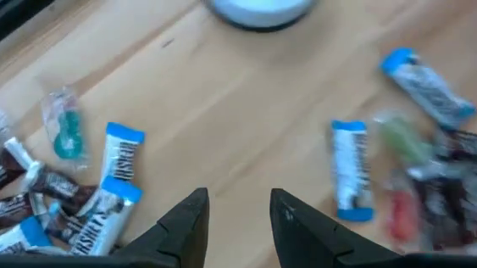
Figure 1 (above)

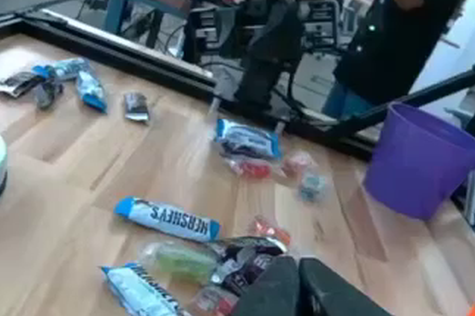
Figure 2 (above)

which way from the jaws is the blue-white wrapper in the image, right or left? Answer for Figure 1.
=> Right.
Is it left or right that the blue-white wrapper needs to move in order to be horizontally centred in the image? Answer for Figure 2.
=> Right.
